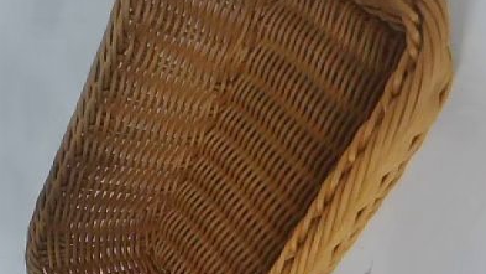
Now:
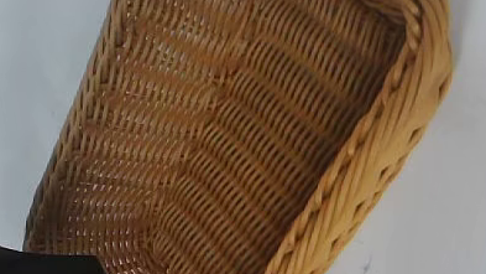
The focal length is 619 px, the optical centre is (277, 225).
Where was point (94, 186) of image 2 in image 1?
[96, 192]
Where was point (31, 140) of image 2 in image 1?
[32, 147]
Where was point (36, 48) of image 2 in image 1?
[37, 56]
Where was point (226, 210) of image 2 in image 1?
[228, 216]
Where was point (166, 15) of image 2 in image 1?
[167, 22]
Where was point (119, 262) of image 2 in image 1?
[121, 268]
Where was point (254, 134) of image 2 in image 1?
[255, 141]
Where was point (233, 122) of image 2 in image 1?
[234, 128]
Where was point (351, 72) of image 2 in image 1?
[352, 79]
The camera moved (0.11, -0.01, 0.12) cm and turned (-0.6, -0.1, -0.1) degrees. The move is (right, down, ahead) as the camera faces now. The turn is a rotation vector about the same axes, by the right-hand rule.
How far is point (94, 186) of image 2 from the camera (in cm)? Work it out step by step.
In image 1: (96, 192)
Lens distortion: small
Without the rotation = (96, 192) rotated by (0.6, 0.1, 0.1) degrees = (97, 185)
Disparity in x = 97 − 94 = 3 px, too small to triangulate
Estimated depth ≈ 37.7 cm
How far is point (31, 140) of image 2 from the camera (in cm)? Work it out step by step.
In image 1: (32, 147)
Lens distortion: small
Without the rotation = (32, 147) rotated by (0.6, 0.1, 0.1) degrees = (33, 140)
Disparity in x = 33 − 31 = 2 px, too small to triangulate
Estimated depth ≈ 52.8 cm
